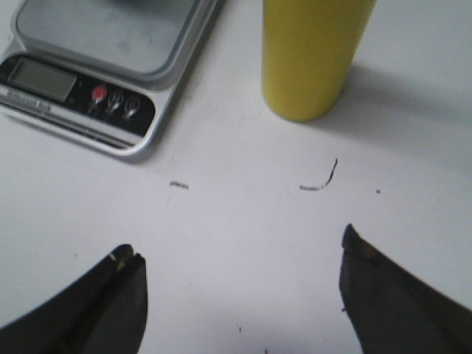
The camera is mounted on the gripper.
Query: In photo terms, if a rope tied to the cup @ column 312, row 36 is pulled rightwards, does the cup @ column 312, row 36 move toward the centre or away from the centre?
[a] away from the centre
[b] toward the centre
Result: a
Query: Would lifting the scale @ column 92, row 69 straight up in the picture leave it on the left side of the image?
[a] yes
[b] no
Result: a
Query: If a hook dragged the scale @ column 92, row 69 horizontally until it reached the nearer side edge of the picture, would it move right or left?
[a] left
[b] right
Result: a
